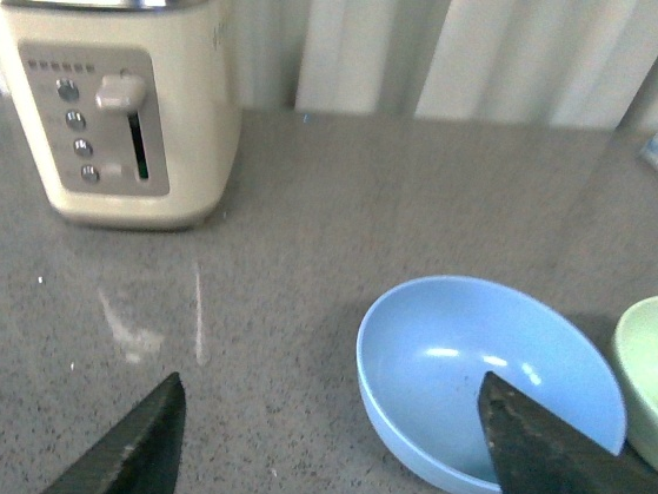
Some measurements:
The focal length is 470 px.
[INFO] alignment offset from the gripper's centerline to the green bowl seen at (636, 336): right 23 cm / down 11 cm
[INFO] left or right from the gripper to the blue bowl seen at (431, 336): right
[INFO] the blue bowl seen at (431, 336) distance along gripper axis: 17 cm
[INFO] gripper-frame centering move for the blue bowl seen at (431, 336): right 9 cm / down 11 cm
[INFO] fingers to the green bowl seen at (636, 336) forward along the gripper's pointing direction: 17 cm
